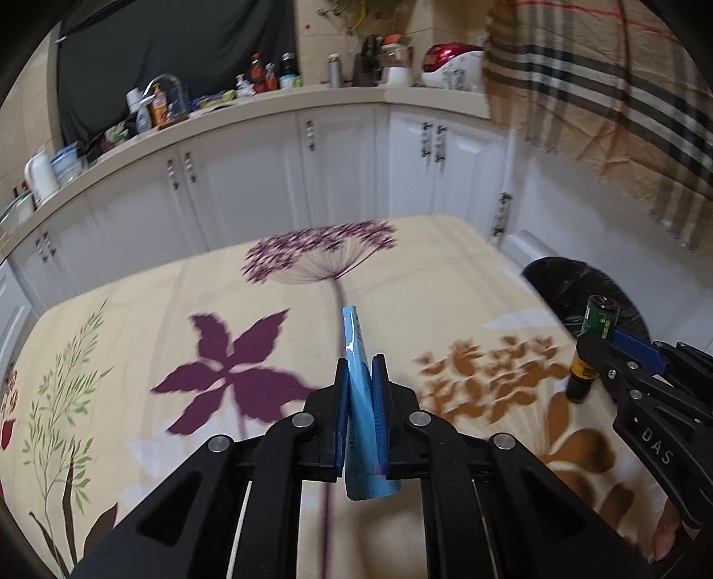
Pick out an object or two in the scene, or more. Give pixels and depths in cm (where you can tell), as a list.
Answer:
- bin (562, 276): 39.5 cm
- bottle (600, 319)
- flat light-blue packet (357, 356): 11.2 cm
- floral tablecloth (178, 321): 21.8 cm

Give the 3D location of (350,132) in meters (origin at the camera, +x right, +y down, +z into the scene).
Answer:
(-0.038, -0.627, 0.890)

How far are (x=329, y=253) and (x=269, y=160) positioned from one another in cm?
78.7

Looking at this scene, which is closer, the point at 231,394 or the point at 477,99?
the point at 231,394

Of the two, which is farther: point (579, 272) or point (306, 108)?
point (306, 108)

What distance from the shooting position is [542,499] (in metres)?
0.04

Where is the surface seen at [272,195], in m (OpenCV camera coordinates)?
(-0.332, -0.393, 0.948)

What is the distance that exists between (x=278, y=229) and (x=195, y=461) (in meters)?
1.09

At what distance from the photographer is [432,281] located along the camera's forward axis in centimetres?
24.1

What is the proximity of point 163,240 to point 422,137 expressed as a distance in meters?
1.01

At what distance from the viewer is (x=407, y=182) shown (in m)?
0.96

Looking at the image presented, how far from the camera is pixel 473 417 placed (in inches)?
5.84

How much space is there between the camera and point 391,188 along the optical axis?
109.1 cm

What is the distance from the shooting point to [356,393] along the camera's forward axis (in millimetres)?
99

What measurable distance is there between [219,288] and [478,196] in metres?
0.66

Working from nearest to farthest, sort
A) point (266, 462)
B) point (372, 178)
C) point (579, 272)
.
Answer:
point (266, 462)
point (579, 272)
point (372, 178)

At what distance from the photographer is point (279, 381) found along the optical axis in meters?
0.18

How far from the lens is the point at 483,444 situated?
0.07 m
